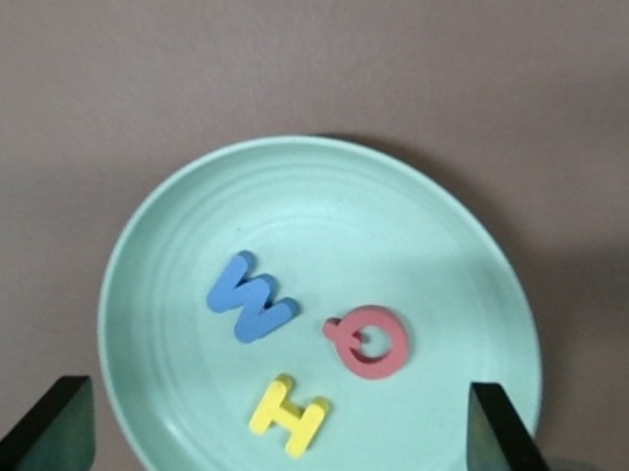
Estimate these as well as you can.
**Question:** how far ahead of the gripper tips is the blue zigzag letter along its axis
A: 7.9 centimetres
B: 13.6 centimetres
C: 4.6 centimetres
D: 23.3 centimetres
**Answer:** B: 13.6 centimetres

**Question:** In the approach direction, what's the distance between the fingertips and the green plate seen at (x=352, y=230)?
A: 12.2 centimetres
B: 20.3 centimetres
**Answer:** A: 12.2 centimetres

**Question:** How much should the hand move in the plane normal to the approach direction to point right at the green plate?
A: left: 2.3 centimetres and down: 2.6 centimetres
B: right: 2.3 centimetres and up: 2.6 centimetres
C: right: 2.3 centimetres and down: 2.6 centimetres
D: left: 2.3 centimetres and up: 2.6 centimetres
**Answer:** B: right: 2.3 centimetres and up: 2.6 centimetres

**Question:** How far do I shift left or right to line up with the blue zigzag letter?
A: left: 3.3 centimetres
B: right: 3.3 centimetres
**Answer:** A: left: 3.3 centimetres

